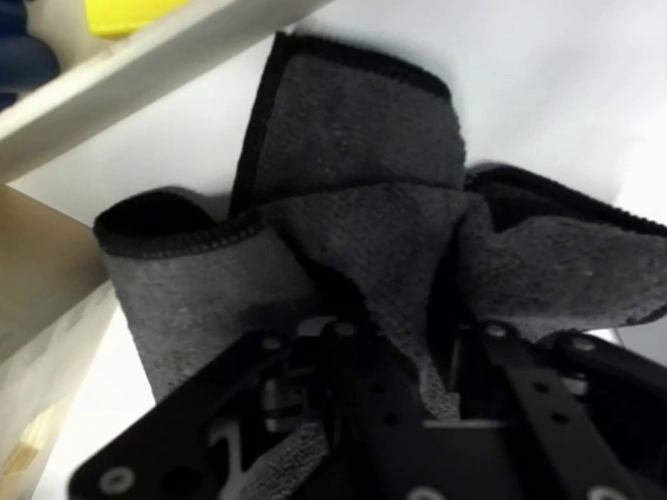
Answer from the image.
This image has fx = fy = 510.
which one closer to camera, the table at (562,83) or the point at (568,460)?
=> the point at (568,460)
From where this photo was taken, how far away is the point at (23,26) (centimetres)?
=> 15.6 cm
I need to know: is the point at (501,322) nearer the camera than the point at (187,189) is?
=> yes
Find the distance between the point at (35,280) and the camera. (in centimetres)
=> 13.8 cm
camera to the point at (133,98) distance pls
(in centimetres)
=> 14.3 cm
